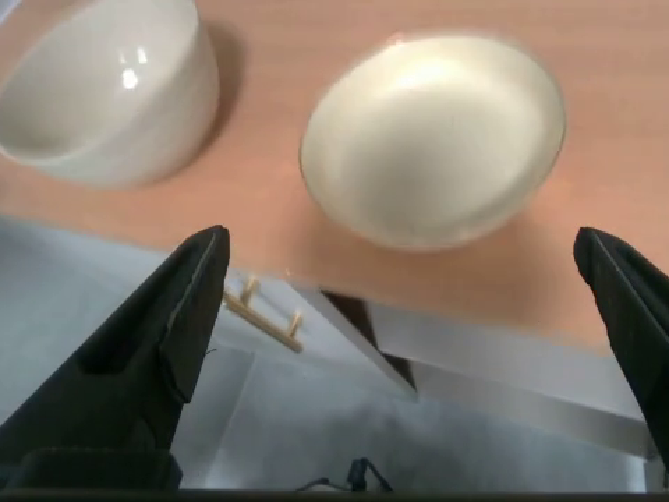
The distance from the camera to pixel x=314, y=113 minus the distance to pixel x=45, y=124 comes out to -7cm.
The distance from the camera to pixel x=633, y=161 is 22cm.
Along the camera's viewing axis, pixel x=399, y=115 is 28cm out.
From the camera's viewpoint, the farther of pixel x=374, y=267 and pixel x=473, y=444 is pixel x=473, y=444.
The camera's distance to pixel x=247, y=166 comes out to 31cm.
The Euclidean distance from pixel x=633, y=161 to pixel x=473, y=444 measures 84cm.
